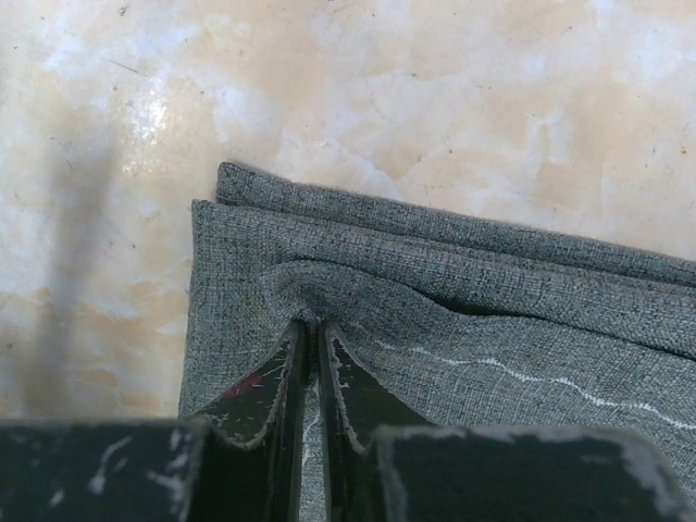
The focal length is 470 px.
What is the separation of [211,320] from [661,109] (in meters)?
0.15

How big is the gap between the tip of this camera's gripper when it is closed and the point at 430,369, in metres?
0.04

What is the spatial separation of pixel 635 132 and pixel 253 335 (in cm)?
13.0

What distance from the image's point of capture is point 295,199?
0.15 m

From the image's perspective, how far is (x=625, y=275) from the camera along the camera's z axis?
145 millimetres

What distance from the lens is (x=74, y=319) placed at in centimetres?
16.1

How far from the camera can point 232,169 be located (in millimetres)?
145

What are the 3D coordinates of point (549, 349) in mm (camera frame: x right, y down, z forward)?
(61, 27, 146)

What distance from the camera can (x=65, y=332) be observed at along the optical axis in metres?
0.16

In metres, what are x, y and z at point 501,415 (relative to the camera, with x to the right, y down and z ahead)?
(0.050, 0.051, 0.155)

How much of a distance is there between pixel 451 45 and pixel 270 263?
0.08 meters

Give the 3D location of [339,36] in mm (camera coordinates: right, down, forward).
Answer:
(-3, -65, 137)

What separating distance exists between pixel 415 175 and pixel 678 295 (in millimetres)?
84

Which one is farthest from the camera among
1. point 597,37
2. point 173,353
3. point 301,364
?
point 173,353

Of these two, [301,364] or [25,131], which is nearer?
[301,364]

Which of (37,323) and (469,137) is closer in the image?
(469,137)

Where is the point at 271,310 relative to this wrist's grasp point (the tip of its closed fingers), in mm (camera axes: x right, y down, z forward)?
(-13, -6, 1)

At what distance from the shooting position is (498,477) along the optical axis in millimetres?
31

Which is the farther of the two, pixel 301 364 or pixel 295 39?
pixel 295 39

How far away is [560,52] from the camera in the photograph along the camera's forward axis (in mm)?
135

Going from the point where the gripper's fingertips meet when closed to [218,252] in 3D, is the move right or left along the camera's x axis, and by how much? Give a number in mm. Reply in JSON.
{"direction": "left", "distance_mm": 30}

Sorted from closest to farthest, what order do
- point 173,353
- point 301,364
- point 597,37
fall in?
point 301,364 → point 597,37 → point 173,353

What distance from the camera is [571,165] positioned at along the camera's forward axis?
0.462ft

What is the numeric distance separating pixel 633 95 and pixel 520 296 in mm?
65

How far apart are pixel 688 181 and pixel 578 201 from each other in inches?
1.22

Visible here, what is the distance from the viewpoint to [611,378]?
14.7cm

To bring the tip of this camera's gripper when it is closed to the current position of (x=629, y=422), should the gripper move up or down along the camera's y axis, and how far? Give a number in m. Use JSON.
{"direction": "down", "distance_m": 0.030}
